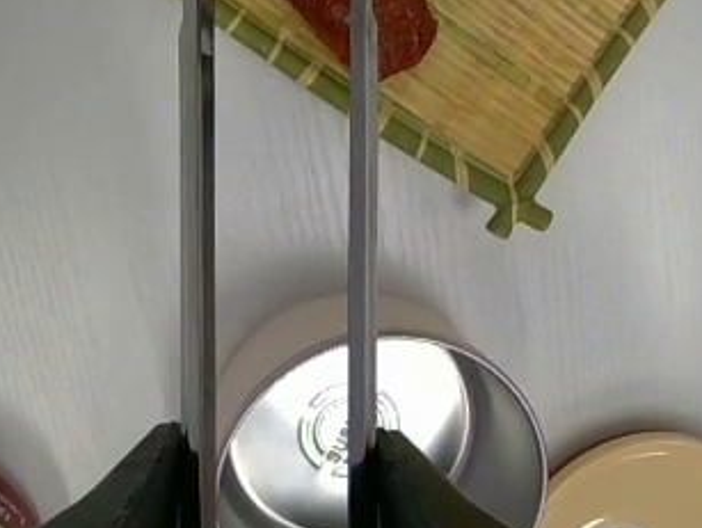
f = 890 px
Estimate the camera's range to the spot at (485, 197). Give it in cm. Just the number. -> 31.9
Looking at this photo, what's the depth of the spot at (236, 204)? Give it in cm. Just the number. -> 32.6
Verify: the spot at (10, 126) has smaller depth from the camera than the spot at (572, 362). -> yes
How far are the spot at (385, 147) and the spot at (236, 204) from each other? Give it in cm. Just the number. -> 5.8
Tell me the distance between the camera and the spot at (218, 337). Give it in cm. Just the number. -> 33.6
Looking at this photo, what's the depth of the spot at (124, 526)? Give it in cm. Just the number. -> 9.3
